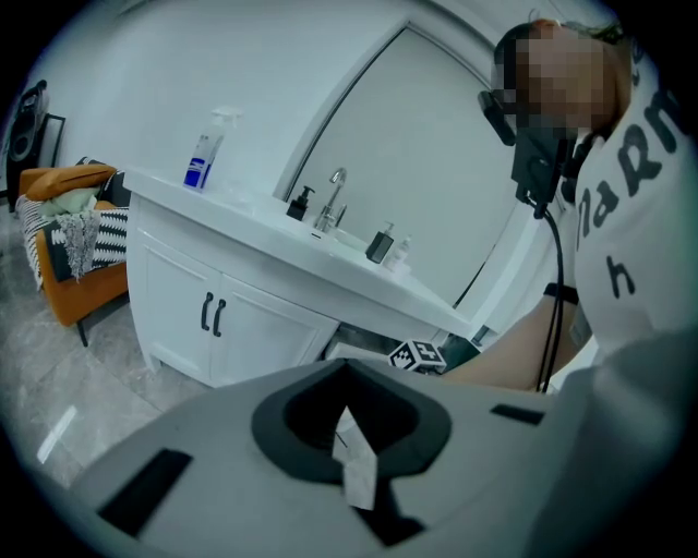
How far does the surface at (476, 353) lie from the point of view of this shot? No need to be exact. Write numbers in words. Sixty-two centimetres.
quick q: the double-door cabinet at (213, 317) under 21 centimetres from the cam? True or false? False.
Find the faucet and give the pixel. (334, 198)
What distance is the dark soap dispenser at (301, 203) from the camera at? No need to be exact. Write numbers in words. Sixty-one centimetres.
